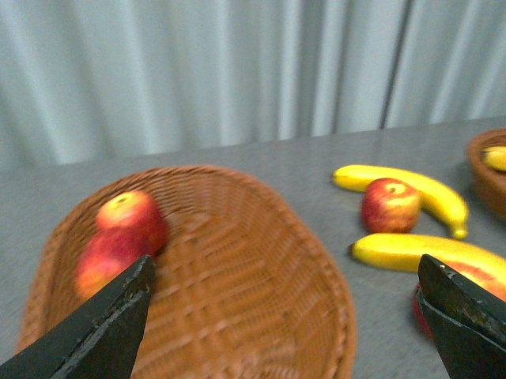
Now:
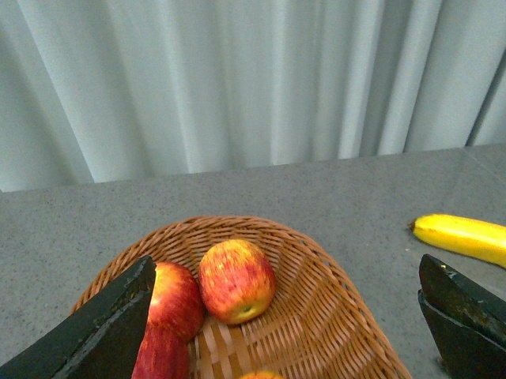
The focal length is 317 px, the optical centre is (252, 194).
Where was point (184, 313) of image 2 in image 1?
[151, 223]
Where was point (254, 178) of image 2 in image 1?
[207, 154]
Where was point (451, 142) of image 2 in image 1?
[368, 125]
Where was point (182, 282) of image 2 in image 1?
[148, 202]
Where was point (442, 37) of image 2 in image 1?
[351, 39]
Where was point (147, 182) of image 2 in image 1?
[111, 161]
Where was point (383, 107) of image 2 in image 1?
[312, 96]
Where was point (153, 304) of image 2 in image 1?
[126, 214]
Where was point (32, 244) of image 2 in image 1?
[4, 209]
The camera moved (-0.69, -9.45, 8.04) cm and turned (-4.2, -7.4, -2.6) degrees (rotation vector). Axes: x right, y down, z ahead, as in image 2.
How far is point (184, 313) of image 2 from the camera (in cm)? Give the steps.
Match in image 1: (151, 223)
Lens distortion: small
With the camera's turn undone = (151, 223) rotated by (4.2, 7.4, 2.6) degrees = (194, 196)
Parallax in y = 196 - 313 = -117 px
Pixels from centre = 196 - 194 = 2 px
Depth = (focal length · move down - pixels from centre · move ahead) / parallax = (317 · (-9.45) - 2 · 8.04) / (-117) = (-2995.65 - 16.08) / (-117) = -3011.73 / (-117) = 25.7 cm
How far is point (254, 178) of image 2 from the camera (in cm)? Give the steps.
Match in image 1: (207, 154)
Lens distortion: small
With the camera's turn undone = (207, 154) rotated by (4.2, 7.4, 2.6) degrees = (250, 130)
Parallax in y = 130 - 178 = -48 px
Pixels from centre = 130 - 194 = -64 px
Depth = (focal length · move down - pixels from centre · move ahead) / parallax = (317 · (-9.45) - (-64) · 8.04) / (-48) = (-2995.65 - (-514.56)) / (-48) = -2481.09 / (-48) = 51.7 cm
